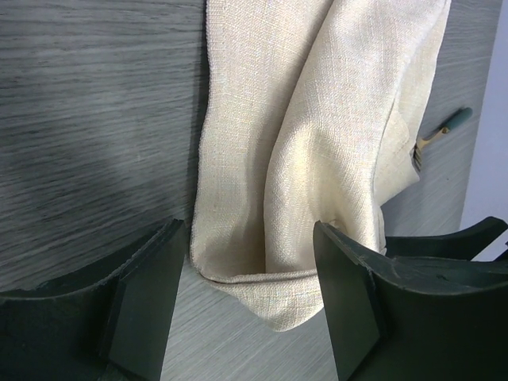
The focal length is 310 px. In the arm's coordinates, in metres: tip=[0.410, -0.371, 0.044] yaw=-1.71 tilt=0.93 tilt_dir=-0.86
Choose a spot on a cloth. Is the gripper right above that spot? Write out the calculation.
Cloth: at (321, 82)
Where the gripper would land: (218, 218)
Offset right in the image ≈ 0.053 m
Offset up in the image ≈ 0.071 m
Image right, in the arm's axes = (cos(yaw), sin(yaw)) = (cos(-1.71), sin(-1.71)) = (-0.139, -0.990)
Image up, in the arm's axes = (-sin(yaw), cos(yaw)) = (0.990, -0.139)
Move = offset right × image right + offset up × image up = 0.053 × (-0.139, -0.990) + 0.071 × (0.990, -0.139) = (0.063, -0.062) m
New position = tip + move = (0.410, -0.371) + (0.063, -0.062) = (0.473, -0.433) m
Distance to move = √(0.063² + (-0.062)²) = 0.088 m
Lined up (within 0.02 m)? 0.088 ≥ 0.02, so no
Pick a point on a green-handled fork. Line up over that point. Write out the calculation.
Green-handled fork: at (463, 114)
Where the gripper would land: (218, 218)
Offset right in the image ≈ 0.368 m
Offset up in the image ≈ 0.059 m
Image right, in the arm's axes = (cos(yaw), sin(yaw)) = (cos(-1.71), sin(-1.71)) = (-0.139, -0.990)
Image up, in the arm's axes = (-sin(yaw), cos(yaw)) = (0.990, -0.139)
Move = offset right × image right + offset up × image up = 0.368 × (-0.139, -0.990) + 0.059 × (0.990, -0.139) = (0.007, -0.373) m
New position = tip + move = (0.410, -0.371) + (0.007, -0.373) = (0.417, -0.744) m
Distance to move = √(0.007² + (-0.373)²) = 0.373 m
Lined up before moving (within 0.02 m)? 0.373 ≥ 0.02, so no
